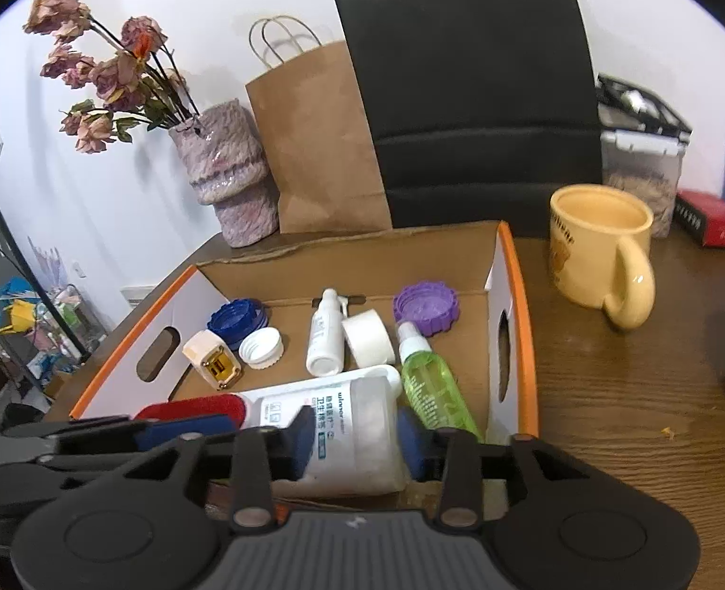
the big white plastic bottle located at <338, 425> range from camera:
6.7 inches.
the brown wooden tabletop located at <617, 406> camera depth:
6.9 inches.
the yellow mug located at <598, 245> depth (from camera):
8.6 inches.
distance the yellow mug located at <598, 245> to the big white plastic bottle located at <338, 425>:
8.7 inches.
